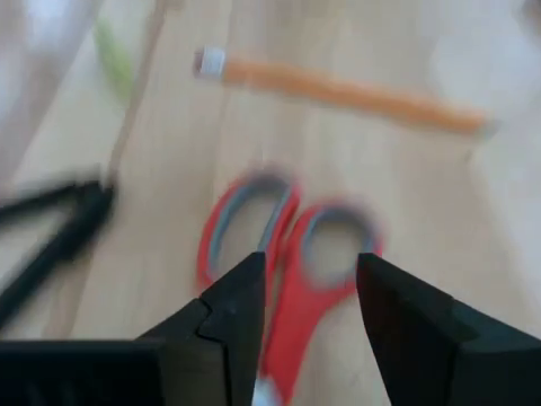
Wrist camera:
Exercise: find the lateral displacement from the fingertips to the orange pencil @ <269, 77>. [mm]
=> 14 mm left, approximately.
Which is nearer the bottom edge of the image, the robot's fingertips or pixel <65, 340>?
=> Pixel <65, 340> is nearer the bottom of the image than the robot's fingertips.
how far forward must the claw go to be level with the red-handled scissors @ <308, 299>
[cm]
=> Roughly 2.7 cm.
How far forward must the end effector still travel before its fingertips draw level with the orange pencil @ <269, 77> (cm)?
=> 14.3 cm more.
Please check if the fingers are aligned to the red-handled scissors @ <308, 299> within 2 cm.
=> No.
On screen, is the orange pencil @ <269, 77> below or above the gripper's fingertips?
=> The orange pencil @ <269, 77> appears above the gripper's fingertips in the photo.
